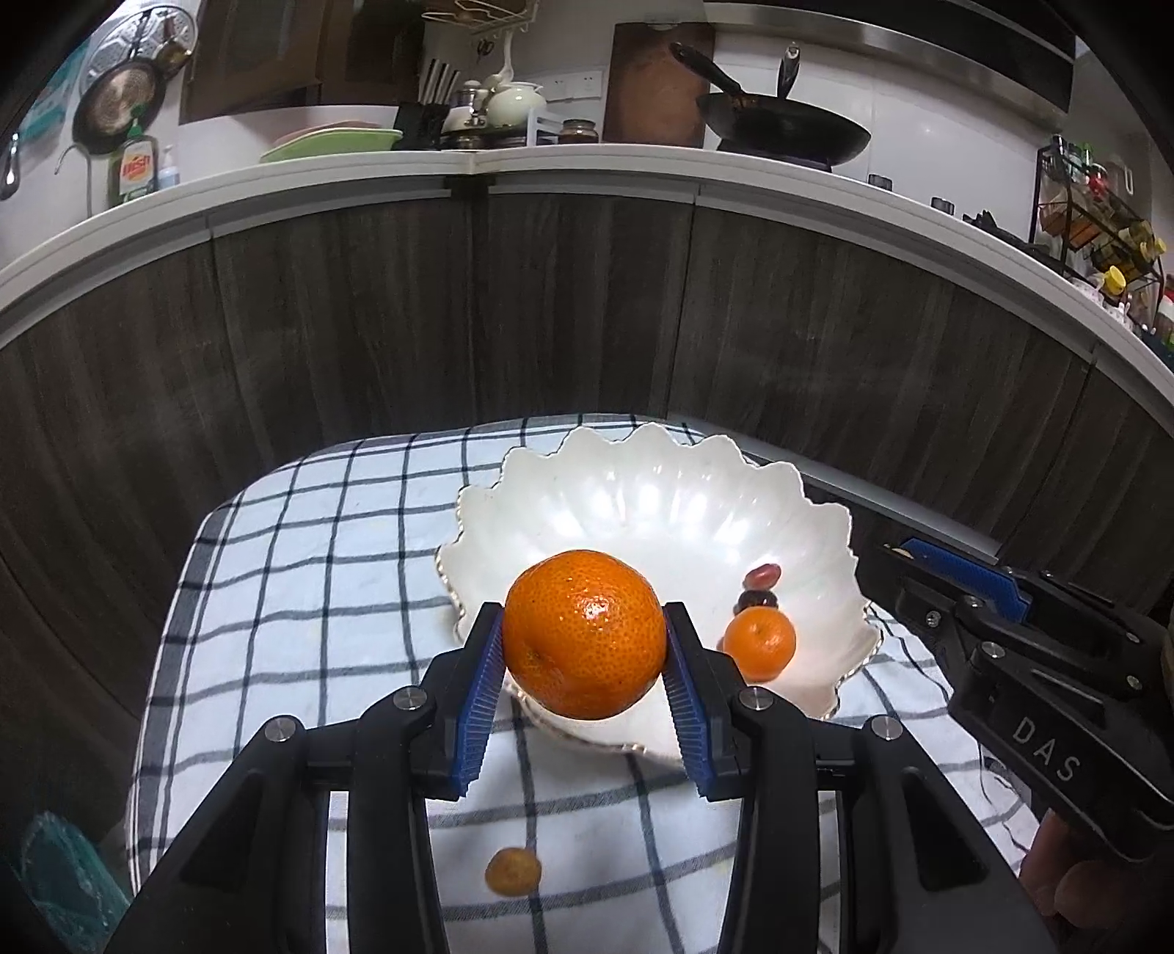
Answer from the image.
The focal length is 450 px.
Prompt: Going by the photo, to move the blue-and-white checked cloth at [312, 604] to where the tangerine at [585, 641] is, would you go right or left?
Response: Right

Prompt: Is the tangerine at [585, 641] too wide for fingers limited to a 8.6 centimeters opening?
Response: No

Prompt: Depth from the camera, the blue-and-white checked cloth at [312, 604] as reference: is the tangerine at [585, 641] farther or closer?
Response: Closer

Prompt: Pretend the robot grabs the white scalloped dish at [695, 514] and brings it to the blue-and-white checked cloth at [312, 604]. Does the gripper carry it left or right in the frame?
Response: Left

